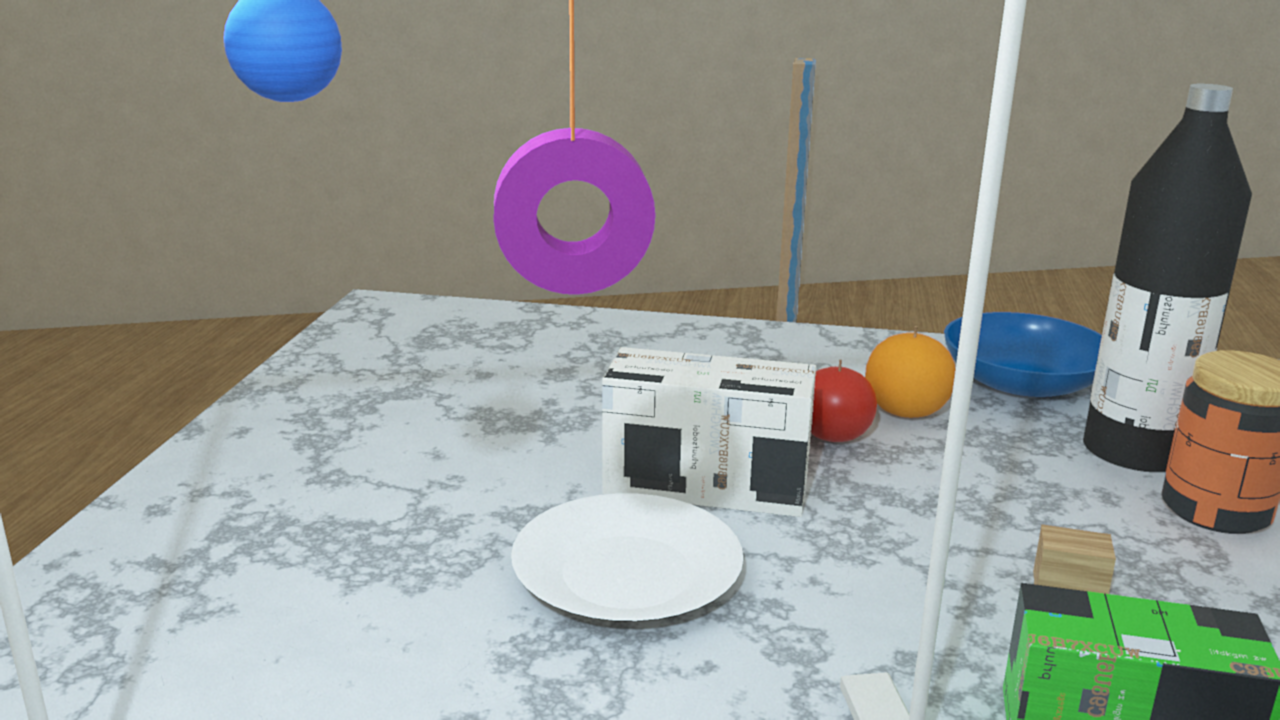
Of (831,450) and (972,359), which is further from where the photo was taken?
(831,450)

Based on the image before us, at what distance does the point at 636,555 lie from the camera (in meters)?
0.819

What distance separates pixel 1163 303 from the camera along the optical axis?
2.957 feet

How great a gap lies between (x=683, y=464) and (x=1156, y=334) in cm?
39.4

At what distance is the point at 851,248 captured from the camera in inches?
162.01

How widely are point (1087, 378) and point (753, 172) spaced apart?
295.3 cm

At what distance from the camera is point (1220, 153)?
0.867m

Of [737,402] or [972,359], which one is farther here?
[737,402]

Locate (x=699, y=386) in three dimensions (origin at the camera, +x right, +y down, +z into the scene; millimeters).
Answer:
(45, 20, 855)

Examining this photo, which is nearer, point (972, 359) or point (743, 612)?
point (972, 359)

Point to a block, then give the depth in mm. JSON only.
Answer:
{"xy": [1074, 559], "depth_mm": 768}

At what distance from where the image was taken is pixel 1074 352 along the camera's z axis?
1.145m

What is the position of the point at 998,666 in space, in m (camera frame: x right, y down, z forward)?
(0.225, 0.192, 0.716)

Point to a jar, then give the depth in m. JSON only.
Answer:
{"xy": [1227, 444], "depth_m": 0.837}

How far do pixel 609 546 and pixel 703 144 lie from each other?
3148 millimetres

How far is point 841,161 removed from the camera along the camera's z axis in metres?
3.977

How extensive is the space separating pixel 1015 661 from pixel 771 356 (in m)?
0.553

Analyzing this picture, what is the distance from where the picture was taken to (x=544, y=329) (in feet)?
4.047

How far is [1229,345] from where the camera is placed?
11.938ft
